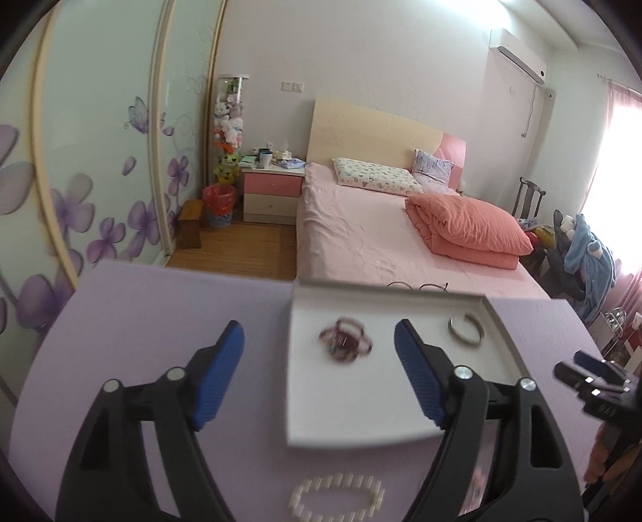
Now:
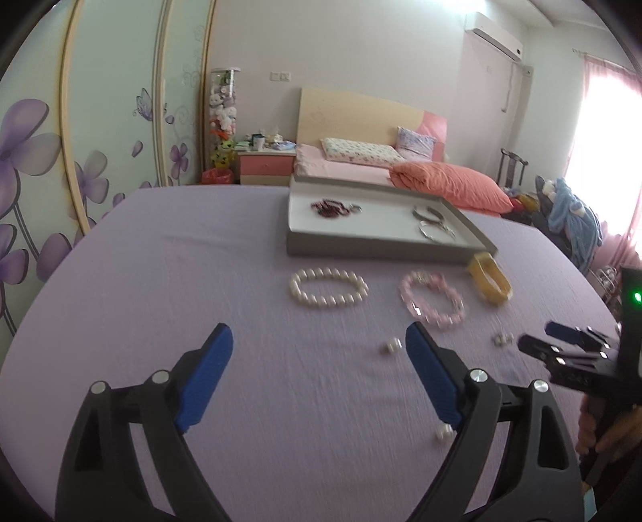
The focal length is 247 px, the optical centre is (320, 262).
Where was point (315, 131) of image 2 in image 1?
[327, 148]
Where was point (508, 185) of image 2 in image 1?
[525, 216]
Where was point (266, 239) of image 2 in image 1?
[255, 412]
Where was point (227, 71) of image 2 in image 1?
[235, 78]
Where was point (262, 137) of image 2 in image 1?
[269, 153]
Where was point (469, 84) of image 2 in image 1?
[491, 106]
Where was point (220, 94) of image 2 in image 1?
[226, 104]
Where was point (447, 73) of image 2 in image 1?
[469, 93]
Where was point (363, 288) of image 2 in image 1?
[376, 498]
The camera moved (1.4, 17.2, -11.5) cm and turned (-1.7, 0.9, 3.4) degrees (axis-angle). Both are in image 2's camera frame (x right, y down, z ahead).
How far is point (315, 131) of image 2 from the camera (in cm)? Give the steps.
In image 1: (327, 148)
Lens distortion: too large to triangulate
Estimated depth ~ 196.4 cm
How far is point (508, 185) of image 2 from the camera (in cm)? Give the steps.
In image 1: (525, 216)
Lens distortion: too large to triangulate
Estimated depth ~ 202.5 cm
